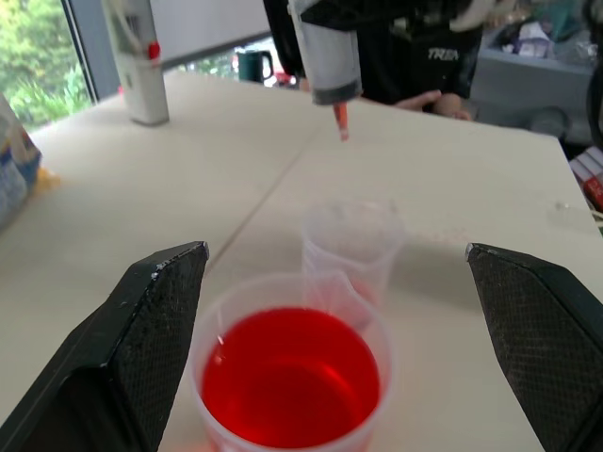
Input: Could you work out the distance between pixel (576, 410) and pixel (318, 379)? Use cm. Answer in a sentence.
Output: Between pixel (576, 410) and pixel (318, 379), the distance is 17.6 cm.
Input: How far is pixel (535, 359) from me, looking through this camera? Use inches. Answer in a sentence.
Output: The depth of pixel (535, 359) is 2.8 in.
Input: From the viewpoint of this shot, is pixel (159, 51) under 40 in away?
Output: yes
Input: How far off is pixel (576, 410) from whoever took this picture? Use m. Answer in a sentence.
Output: The distance between the lens and pixel (576, 410) is 0.060 m.
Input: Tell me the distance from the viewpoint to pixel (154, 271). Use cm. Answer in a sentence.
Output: The distance between the lens and pixel (154, 271) is 7.3 cm.
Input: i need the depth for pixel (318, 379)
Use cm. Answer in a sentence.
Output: Pixel (318, 379) has a depth from the camera of 22.2 cm.
